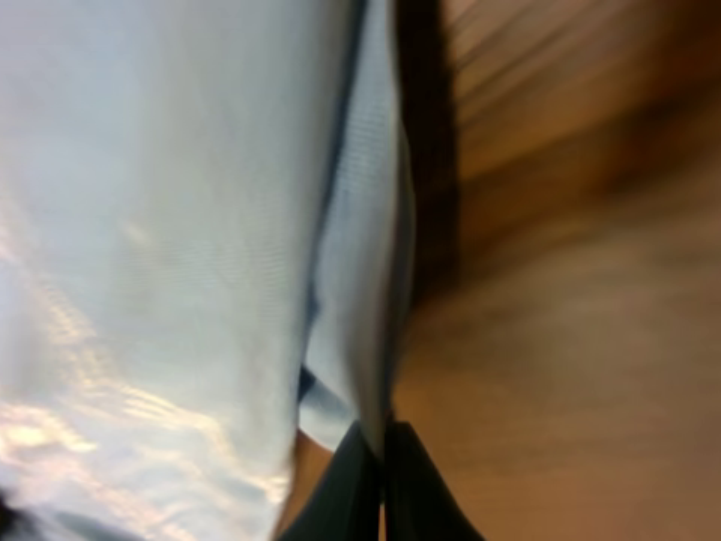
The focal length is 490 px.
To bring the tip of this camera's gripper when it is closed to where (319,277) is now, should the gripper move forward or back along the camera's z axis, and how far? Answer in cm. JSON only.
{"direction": "forward", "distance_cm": 2.6}

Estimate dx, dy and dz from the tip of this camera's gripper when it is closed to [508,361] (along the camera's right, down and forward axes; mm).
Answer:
(30, -14, 16)

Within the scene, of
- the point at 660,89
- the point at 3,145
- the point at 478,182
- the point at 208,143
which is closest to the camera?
the point at 660,89

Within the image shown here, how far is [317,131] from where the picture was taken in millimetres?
100

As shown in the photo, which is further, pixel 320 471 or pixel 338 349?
pixel 320 471

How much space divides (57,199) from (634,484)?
174 millimetres

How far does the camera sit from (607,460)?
0.368 feet

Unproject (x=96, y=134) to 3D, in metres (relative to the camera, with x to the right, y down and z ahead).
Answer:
(-0.068, -0.035, 0.128)

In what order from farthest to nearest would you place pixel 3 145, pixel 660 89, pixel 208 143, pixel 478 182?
pixel 3 145 > pixel 208 143 > pixel 478 182 > pixel 660 89

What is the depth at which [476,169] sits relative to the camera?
0.092 m

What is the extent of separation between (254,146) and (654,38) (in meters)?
0.077

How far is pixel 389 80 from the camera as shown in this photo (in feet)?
0.289

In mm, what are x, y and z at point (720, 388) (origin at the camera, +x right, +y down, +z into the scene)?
(70, 23, 91)

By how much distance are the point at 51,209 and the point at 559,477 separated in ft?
0.535

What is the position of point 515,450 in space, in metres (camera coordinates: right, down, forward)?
(0.040, 0.046, 0.123)

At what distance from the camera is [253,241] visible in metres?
0.123

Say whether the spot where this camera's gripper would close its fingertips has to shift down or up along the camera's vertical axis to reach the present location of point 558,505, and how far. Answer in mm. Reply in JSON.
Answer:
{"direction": "down", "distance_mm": 28}

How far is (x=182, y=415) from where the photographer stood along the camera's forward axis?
17.3cm

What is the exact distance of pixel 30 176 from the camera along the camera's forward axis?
14.8 cm

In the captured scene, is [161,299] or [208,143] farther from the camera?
[161,299]

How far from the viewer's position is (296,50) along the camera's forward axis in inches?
3.62

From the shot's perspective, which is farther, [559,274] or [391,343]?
[391,343]

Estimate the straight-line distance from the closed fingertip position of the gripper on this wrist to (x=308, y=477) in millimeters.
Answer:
77

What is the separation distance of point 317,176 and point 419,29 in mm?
37

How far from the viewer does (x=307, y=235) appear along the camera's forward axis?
0.377 feet

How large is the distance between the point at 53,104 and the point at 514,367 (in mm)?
134
